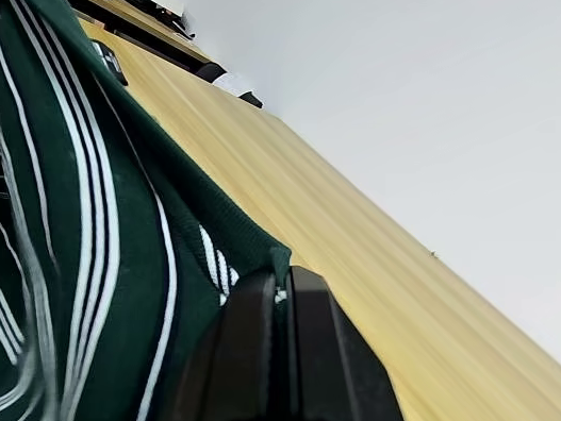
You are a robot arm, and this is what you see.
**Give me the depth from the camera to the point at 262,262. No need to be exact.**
98 mm, roughly.

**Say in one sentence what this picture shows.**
Your black gripper is at a piece of dark green fabric with white stripes, over a light wood-coloured surface with a plain pale area beyond it.

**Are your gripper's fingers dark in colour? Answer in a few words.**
Yes, they're black.

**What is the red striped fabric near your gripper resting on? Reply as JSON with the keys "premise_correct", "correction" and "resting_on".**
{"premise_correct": false, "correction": "The striped fabric is dark green, not red.", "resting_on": "a light wood-coloured surface"}

